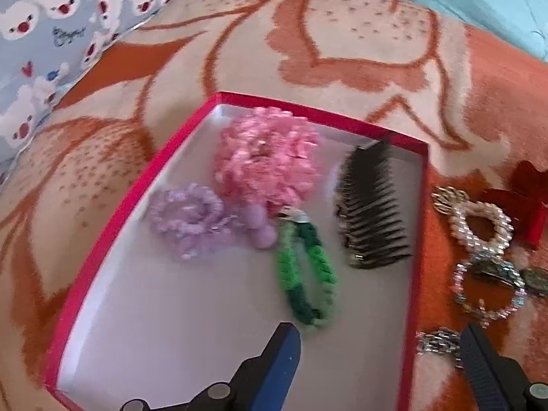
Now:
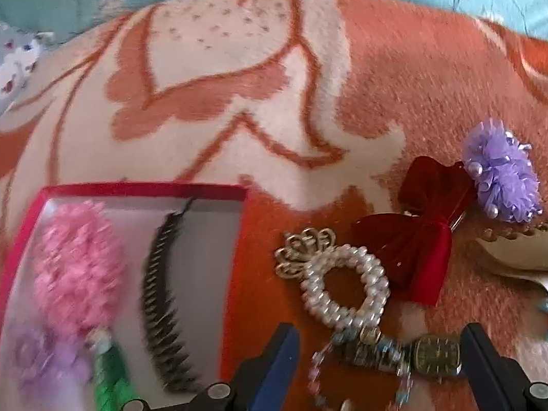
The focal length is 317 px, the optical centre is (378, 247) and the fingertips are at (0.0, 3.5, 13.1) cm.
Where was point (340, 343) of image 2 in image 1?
[477, 260]
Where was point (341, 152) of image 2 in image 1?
[468, 144]
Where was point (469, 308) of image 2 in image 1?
out of view
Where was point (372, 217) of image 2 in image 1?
[493, 190]
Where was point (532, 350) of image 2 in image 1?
out of view
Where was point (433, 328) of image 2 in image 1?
[533, 265]
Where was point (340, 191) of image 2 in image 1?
[469, 170]
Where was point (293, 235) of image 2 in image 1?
[441, 188]
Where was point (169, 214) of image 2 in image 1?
[356, 147]
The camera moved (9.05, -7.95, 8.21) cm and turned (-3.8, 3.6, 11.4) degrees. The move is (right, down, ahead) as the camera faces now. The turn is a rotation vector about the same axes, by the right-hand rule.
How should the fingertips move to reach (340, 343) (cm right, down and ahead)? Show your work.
In image 1: (477, 260)
Lens distortion: small
With the camera's turn undone = (477, 260) rotated by (3.8, -3.6, -11.4) degrees = (454, 221)
Parallax in y = 221 − 343 = -122 px
Pixels from centre = 221 − 247 = -26 px
Depth = (focal length × move down − pixels from centre × move ahead) / parallax = (317 × (-7.95) − (-26) × 8.21) / (-122) = (-2520.15 − (-213.46)) / (-122) = -2306.69 / (-122) = 18.9 cm
Right of the camera ≈ -2.4 cm
Down from the camera ≈ 6.0 cm
From the fingertips = (right, down, depth) − fingertips = (-2.4, 6.0, 18.9) − (0.0, 3.5, 13.1) = (-2.4, 2.5, 5.8) cm
If I closed now, would that point be between the fingertips? no
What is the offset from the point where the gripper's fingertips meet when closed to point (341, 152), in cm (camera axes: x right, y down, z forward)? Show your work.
In image 1: (468, 144)
Lens distortion: too large to triangulate
Depth ≈ 27.1 cm
Right of the camera ≈ -3.3 cm
Down from the camera ≈ -8.4 cm
From the fingertips = (right, down, depth) − fingertips = (-3.3, -8.4, 27.1) − (0.0, 3.5, 13.1) = (-3.3, -11.9, 14.0) cm
If I closed now, would that point be between the fingertips? no
